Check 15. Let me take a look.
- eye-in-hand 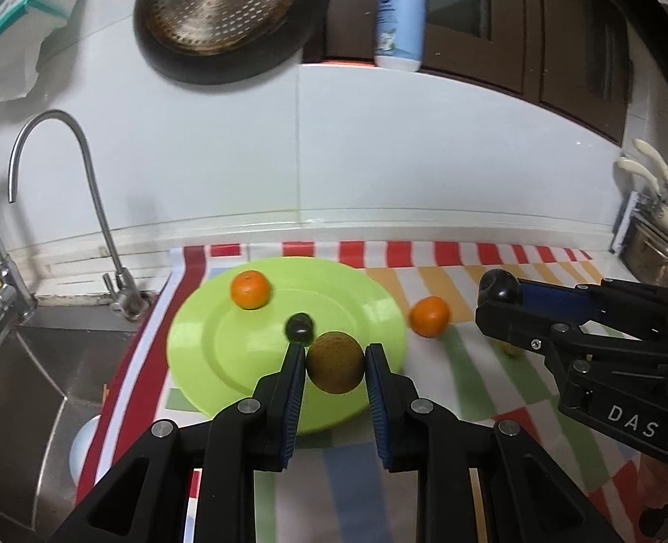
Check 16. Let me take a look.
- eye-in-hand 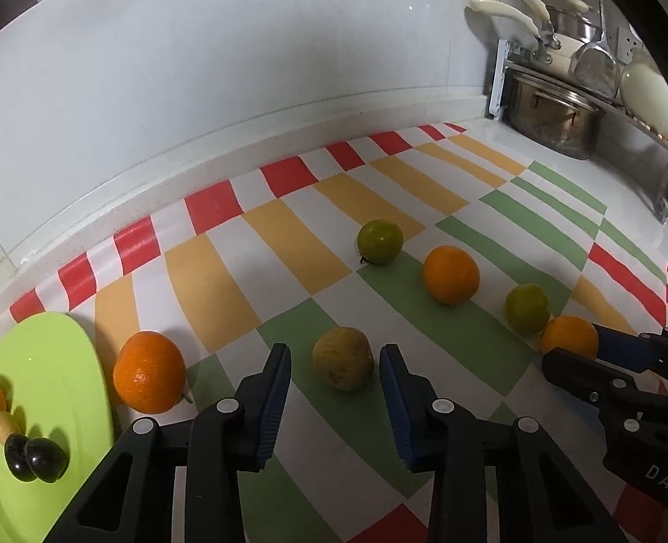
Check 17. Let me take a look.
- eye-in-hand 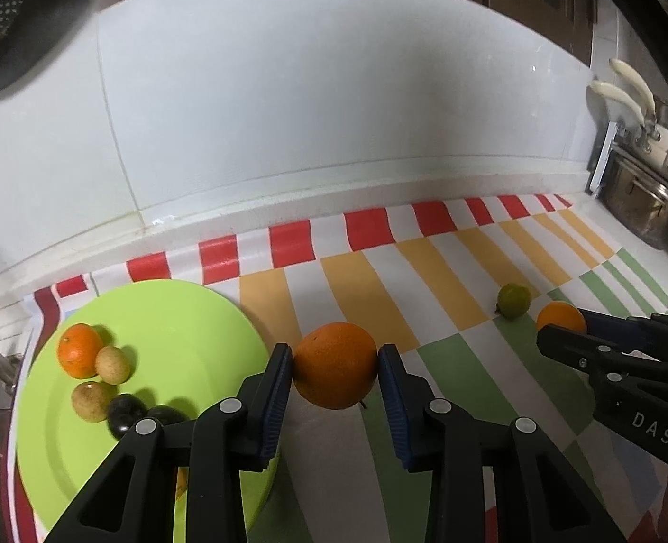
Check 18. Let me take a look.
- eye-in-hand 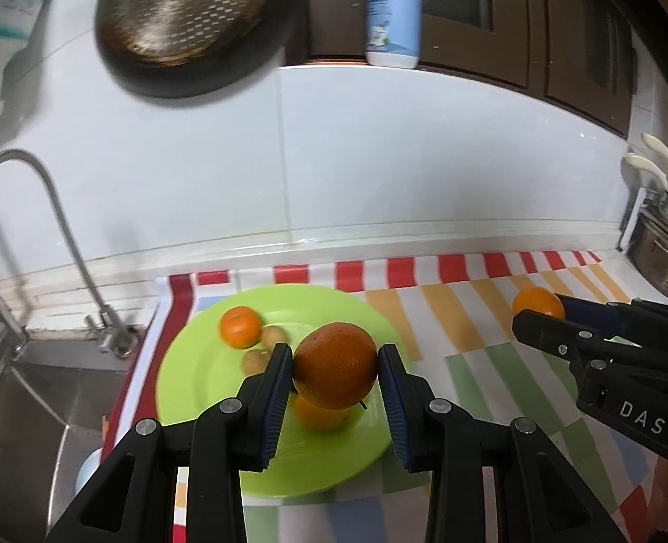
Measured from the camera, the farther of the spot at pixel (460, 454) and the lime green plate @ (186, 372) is the lime green plate @ (186, 372).
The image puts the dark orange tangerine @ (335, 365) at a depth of 4.4 inches.
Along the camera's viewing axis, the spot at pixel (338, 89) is 9.8 inches out.
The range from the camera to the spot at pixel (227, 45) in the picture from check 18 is 7.1 inches.
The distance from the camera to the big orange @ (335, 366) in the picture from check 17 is 4.3 inches.
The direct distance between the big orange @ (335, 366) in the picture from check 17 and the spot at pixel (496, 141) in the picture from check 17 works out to 13.1 inches.
